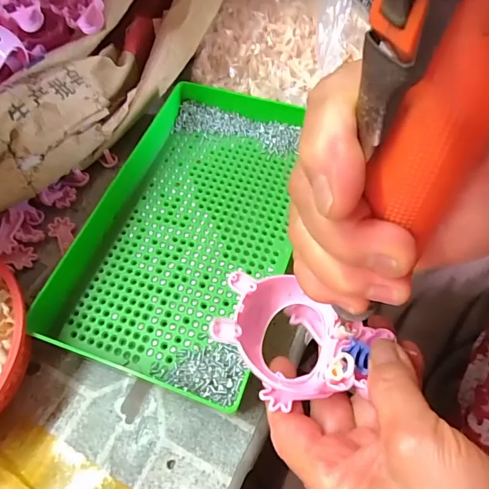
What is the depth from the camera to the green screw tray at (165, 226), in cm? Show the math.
Edges: (240, 94), (130, 373)
Real span parallel to the image plane ≈ 23.2 cm
Apparent span = √((240 - 130)² + (373 - 94)²) = 300 px
Focal length ≈ 400 px
Depth = focal length × real span / apparent span = 400 × 23.2 / 300 = 30.9 cm
